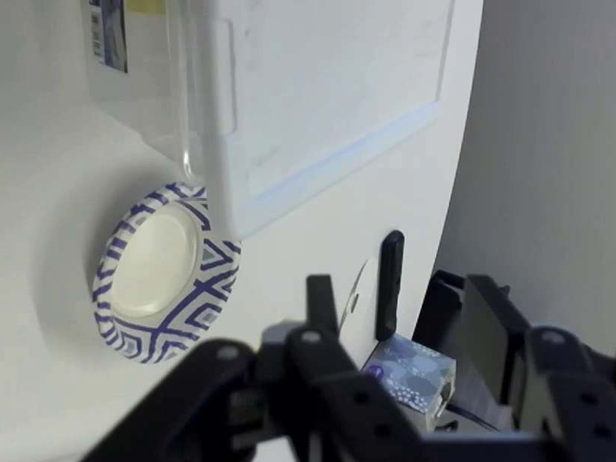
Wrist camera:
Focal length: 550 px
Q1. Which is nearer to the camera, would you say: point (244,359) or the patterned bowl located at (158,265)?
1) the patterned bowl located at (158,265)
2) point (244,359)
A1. 2

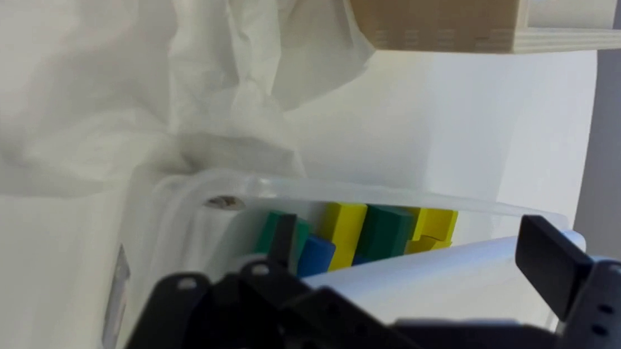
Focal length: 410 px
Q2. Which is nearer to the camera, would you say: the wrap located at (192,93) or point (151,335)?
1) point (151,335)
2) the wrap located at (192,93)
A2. 1

